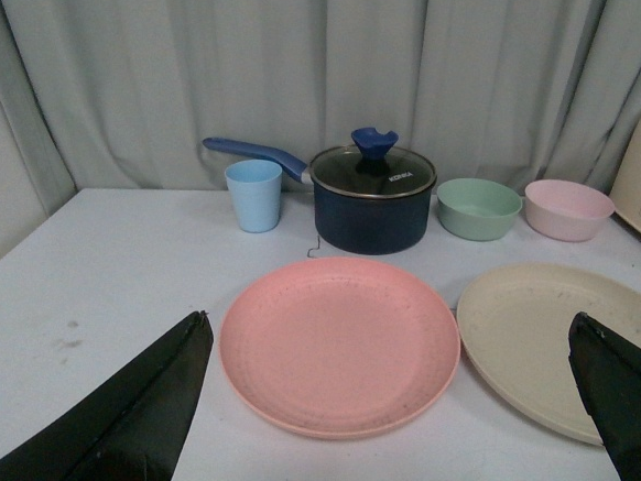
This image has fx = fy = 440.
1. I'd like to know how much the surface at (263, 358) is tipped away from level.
3 deg
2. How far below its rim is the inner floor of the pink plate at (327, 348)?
2 centimeters
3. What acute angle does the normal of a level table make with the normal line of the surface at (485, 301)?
31 deg
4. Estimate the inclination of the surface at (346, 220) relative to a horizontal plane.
83 deg
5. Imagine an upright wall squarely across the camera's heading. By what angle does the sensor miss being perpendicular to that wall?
57 deg
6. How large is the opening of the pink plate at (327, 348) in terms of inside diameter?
22 centimeters
